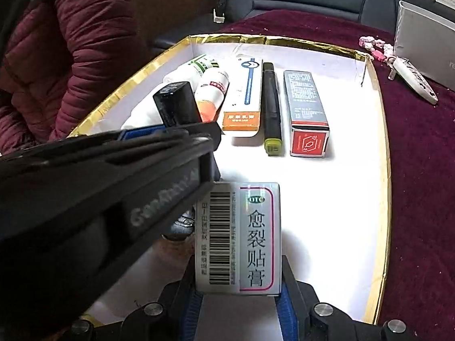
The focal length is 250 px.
I'd like to know the width of the small white barcoded box.
=> 3.5 cm
Please tell me the depth of the small white barcoded box as seen from the camera.
=> 9.8 cm
